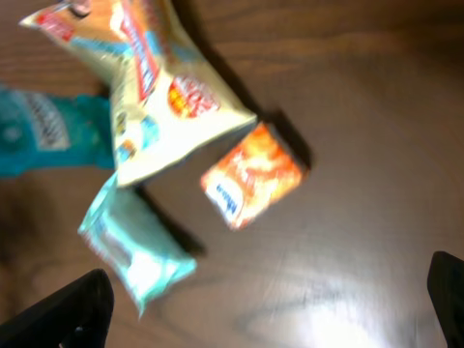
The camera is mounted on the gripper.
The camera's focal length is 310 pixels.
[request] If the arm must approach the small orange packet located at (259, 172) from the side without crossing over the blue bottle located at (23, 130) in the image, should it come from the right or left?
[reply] right
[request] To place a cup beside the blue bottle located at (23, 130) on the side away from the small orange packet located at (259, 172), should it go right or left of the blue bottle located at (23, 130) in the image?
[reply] left
